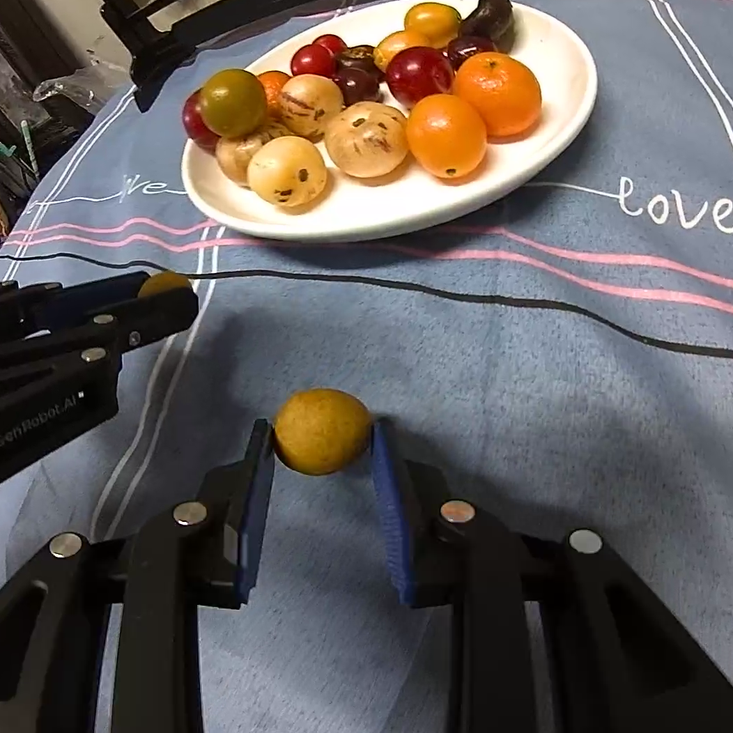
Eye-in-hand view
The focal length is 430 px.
Operator: To make 'the yellow-green fruit at [321, 429] is ___ the camera than the red fruit at [418, 74]' false, which would you put in the blank, closer to or farther from?
Robot: Farther from.
Operator: Taking image rows numbered from the top, is the row of the yellow-green fruit at [321, 429] minus the row of the red fruit at [418, 74] negative or positive?
Robot: Positive.
Operator: If the photo is revealed on screen with an upward wipe, which of the yellow-green fruit at [321, 429] or the red fruit at [418, 74] shows up first?
Robot: The yellow-green fruit.
Operator: Which statement about distance from the camera is false: the red fruit at [418, 74] is nearer or the yellow-green fruit at [321, 429] is nearer?
Robot: The red fruit is nearer.
